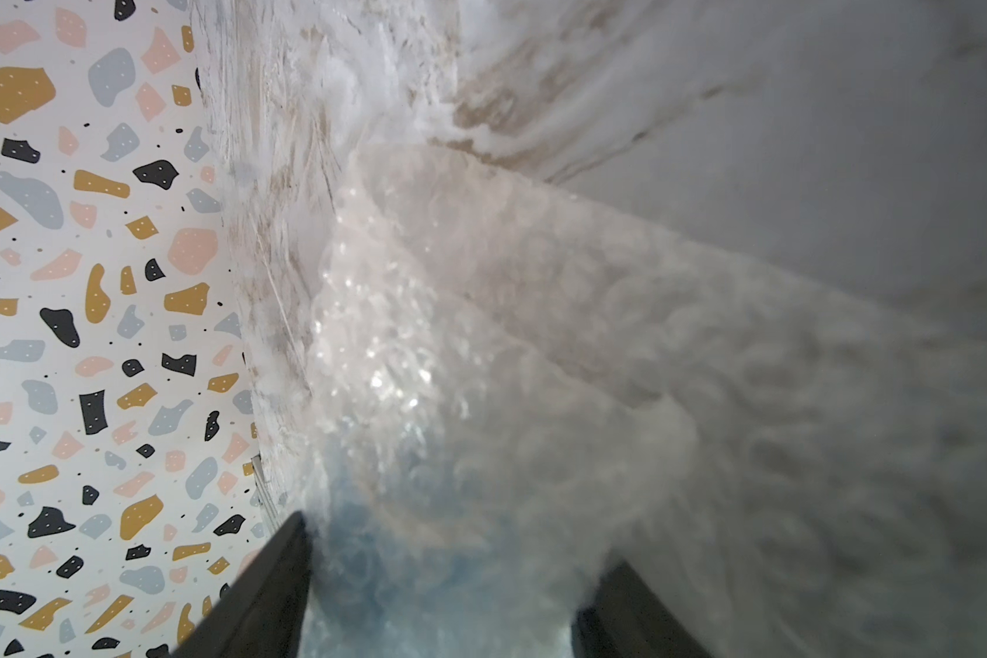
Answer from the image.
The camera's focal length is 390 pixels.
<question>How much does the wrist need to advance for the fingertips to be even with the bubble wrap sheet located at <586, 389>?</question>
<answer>1.1 centimetres</answer>
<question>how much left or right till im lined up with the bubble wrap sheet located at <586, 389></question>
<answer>3.4 centimetres right</answer>
